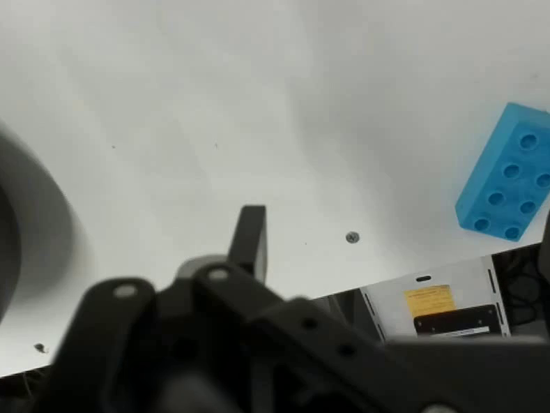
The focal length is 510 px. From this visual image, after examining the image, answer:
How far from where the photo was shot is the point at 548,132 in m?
0.222

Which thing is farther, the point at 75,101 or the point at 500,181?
the point at 75,101

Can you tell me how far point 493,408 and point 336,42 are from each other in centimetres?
19.0

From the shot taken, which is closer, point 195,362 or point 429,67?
point 195,362

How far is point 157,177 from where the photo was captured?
0.959ft

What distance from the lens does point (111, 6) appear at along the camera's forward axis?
24.3 centimetres

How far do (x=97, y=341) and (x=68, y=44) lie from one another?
20.5cm

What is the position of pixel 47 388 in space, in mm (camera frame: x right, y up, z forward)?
(-36, -29, 84)

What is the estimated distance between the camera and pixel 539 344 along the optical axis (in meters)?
0.093

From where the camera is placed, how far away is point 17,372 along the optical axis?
0.414 meters

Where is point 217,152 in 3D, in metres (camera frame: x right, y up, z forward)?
(-0.031, 0.029, 0.277)

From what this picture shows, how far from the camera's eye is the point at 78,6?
0.246 meters

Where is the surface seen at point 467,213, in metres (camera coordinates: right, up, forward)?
(0.097, -0.003, 0.252)

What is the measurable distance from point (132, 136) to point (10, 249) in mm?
87

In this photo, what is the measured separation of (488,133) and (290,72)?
0.103 metres

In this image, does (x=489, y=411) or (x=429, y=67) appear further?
(x=429, y=67)

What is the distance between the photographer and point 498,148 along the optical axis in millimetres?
235

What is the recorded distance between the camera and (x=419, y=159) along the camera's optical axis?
0.261 metres

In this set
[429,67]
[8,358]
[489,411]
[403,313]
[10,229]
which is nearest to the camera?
[489,411]

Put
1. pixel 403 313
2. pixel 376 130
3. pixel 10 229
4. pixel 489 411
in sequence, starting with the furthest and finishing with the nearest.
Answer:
pixel 403 313
pixel 10 229
pixel 376 130
pixel 489 411

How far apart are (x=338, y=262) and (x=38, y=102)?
187 millimetres

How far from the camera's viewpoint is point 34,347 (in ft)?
1.294
